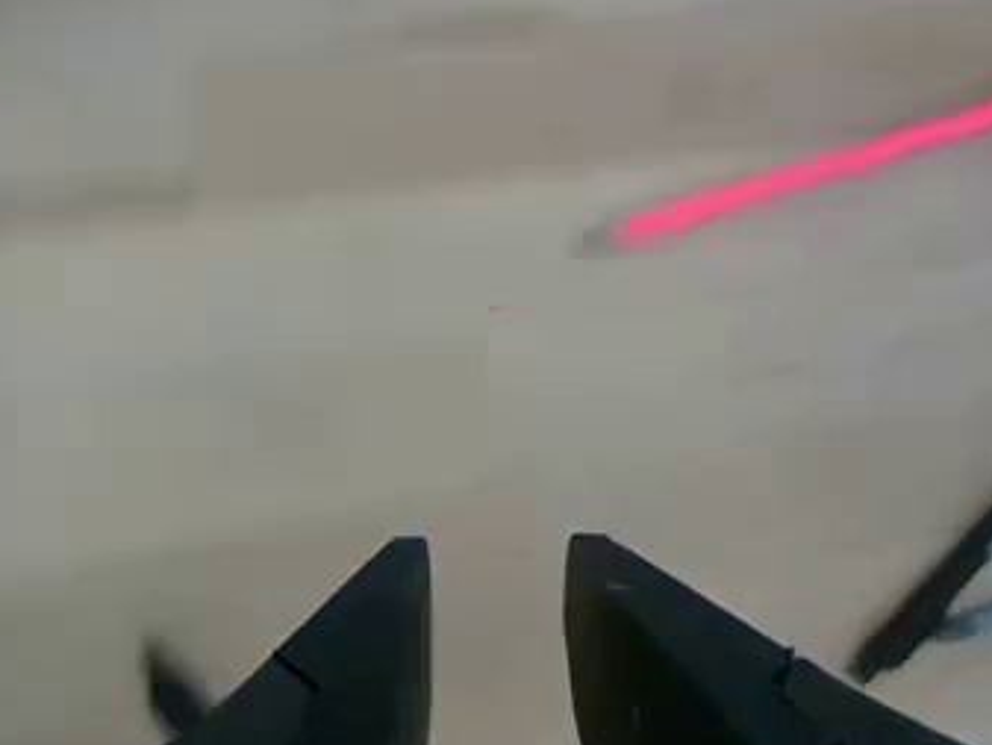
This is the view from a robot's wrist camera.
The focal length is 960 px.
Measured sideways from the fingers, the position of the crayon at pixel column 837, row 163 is 0.13 m right.
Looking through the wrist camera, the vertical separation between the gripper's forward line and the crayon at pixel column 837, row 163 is 0.03 m up.
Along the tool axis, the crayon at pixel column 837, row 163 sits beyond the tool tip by 0.23 m.
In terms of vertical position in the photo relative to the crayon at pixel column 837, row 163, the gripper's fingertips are further down.
